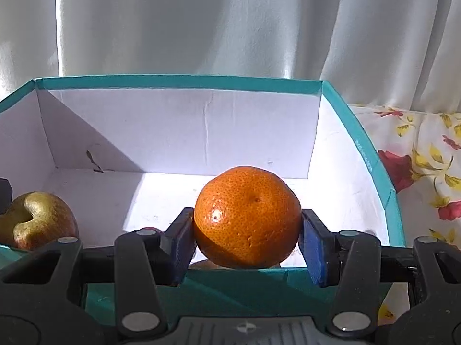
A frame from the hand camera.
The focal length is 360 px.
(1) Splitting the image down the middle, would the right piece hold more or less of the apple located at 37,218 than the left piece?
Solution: Less
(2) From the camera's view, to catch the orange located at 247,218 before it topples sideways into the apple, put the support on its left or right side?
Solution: Left
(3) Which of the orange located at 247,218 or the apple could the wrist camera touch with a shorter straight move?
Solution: The orange
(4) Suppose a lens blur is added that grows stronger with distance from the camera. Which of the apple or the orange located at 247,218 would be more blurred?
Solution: The apple
